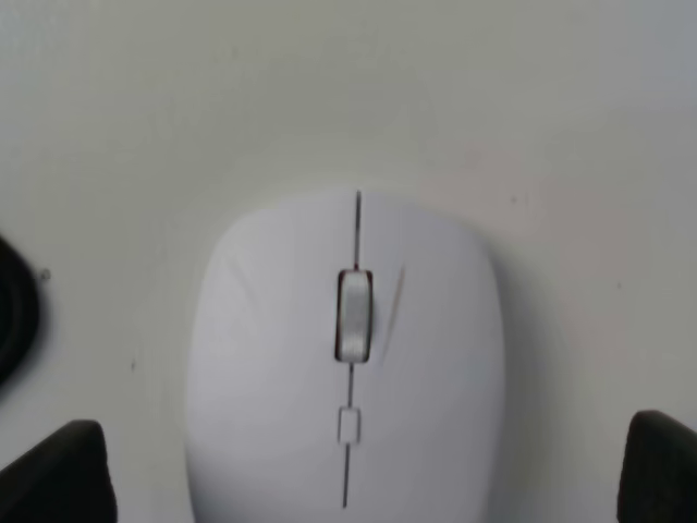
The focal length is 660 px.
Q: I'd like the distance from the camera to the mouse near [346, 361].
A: 11.5 centimetres
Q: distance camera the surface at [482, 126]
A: 13.5 centimetres
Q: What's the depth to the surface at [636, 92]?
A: 13.5 centimetres
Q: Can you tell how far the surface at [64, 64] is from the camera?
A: 12.9 centimetres
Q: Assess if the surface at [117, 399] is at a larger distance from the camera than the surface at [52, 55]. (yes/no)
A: yes
